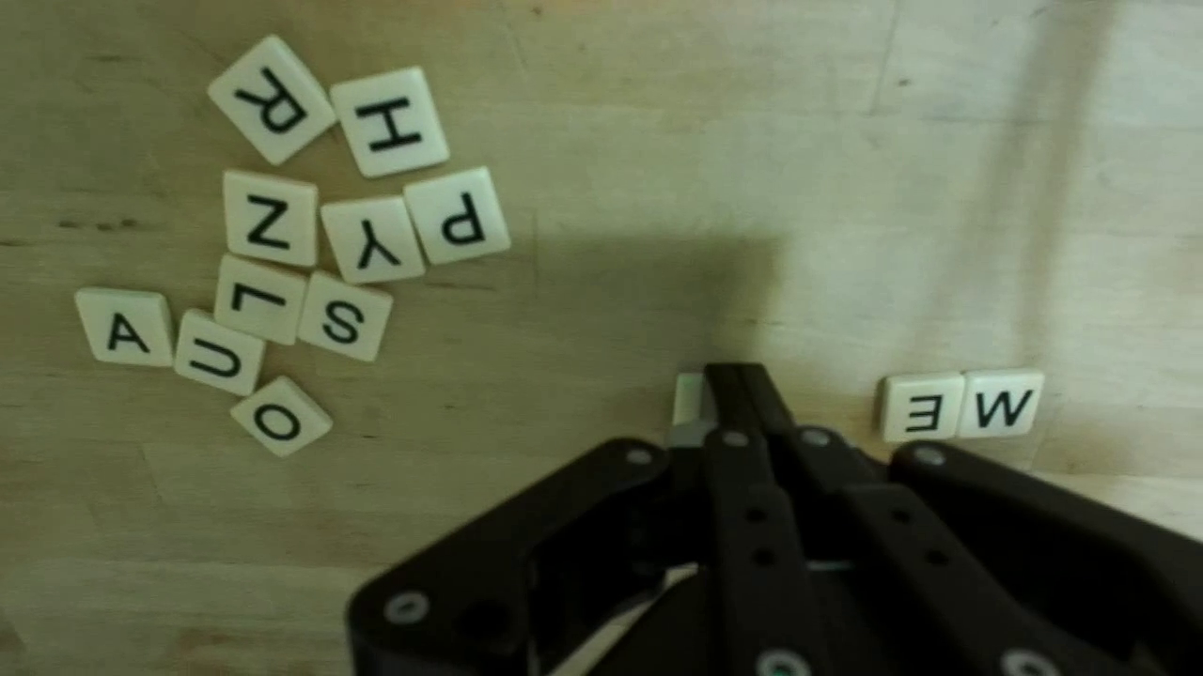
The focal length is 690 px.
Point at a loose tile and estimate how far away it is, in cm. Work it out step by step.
Position in the image: (260, 298)
Opposite edges: (217, 289), (300, 312)
Size in the image = sqrt((300 - 217)^2 + (312 - 289)^2) = 86 px
Real size ≈ 1.9 cm
Depth = focal length * real size / size in the image = 690 * 1.9 / 86 = 15.2 cm
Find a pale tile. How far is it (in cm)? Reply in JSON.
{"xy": [688, 398], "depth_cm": 17.7}
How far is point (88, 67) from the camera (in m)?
0.136
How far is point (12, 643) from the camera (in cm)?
22.9
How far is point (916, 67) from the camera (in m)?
0.136
